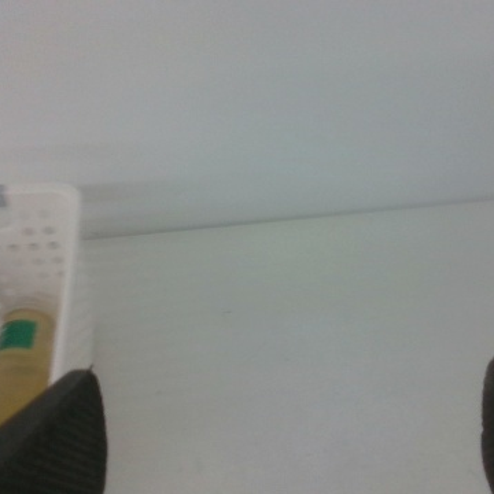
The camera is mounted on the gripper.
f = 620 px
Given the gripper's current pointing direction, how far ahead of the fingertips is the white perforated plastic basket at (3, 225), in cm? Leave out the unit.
36.2
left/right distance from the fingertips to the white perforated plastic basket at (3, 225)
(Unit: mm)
left: 216
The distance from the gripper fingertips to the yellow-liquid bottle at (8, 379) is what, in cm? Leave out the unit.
39.7
